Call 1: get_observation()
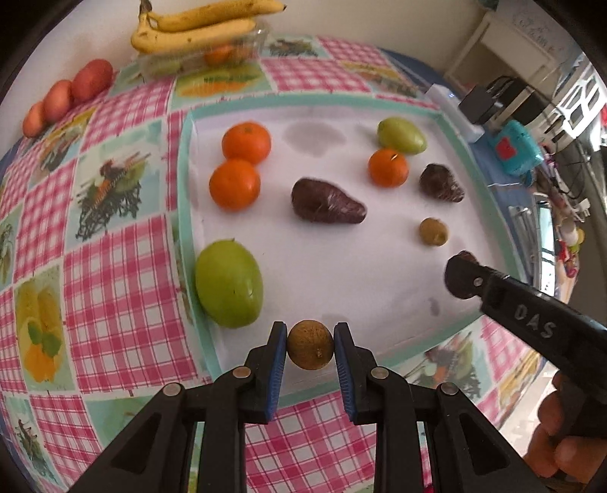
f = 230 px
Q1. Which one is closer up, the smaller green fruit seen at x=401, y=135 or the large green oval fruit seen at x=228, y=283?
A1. The large green oval fruit.

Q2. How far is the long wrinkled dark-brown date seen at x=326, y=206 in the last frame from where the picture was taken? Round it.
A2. Approx. 14 centimetres.

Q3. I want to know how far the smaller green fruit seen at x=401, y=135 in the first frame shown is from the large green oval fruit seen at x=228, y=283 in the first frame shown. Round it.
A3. Approx. 18 centimetres.

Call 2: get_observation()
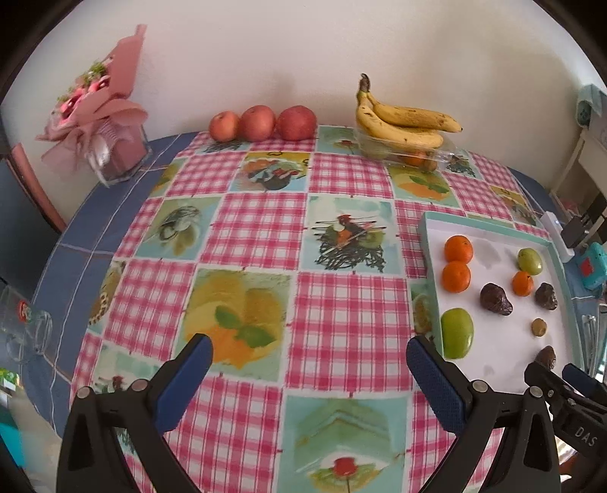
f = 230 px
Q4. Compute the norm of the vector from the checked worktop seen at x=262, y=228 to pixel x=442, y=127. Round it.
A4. Approx. 34 centimetres.

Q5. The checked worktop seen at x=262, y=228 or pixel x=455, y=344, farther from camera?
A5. The checked worktop seen at x=262, y=228.

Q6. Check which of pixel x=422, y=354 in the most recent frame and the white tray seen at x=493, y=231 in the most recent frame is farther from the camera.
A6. The white tray seen at x=493, y=231 in the most recent frame.

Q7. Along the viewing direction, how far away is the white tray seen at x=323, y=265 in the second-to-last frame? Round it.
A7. Approx. 15 centimetres.

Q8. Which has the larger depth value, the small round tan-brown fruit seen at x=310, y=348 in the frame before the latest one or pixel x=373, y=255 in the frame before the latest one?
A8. Pixel x=373, y=255 in the frame before the latest one.

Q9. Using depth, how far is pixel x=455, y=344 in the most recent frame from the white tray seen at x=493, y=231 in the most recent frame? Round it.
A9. Approx. 19 centimetres.

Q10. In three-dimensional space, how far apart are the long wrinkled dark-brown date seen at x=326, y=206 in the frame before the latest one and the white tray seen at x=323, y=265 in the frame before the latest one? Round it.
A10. Approx. 4 centimetres.

